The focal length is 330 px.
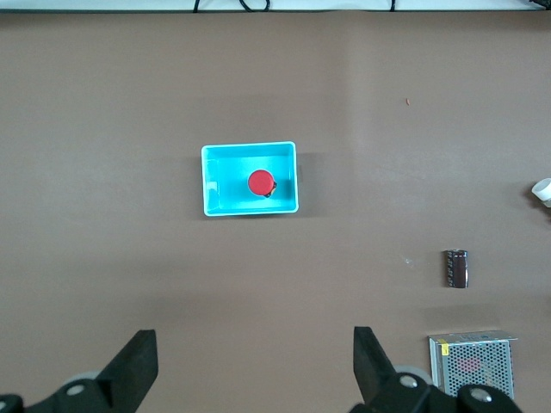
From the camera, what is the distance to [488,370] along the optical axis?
1.749 feet

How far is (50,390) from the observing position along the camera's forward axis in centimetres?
58.4

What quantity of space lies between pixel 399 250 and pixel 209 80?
44.2 cm

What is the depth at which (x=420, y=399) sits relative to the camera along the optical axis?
96mm

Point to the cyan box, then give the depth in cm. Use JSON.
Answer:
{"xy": [224, 181], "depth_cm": 57.8}

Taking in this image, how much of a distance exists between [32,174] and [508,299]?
0.859 meters

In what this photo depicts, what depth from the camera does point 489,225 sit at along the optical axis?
0.568m

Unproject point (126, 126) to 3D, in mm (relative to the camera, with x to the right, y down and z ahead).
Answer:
(-265, -146, 582)

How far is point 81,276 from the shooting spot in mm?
583

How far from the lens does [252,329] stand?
577 mm

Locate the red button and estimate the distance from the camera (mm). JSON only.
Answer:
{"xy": [261, 182], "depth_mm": 499}

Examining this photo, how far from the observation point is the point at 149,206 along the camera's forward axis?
0.581 metres

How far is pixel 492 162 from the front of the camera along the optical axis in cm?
56.8

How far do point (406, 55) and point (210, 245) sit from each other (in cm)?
47.2

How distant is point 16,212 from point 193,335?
0.382m

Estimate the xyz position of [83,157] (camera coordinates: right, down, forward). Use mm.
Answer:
(-344, -94, 584)
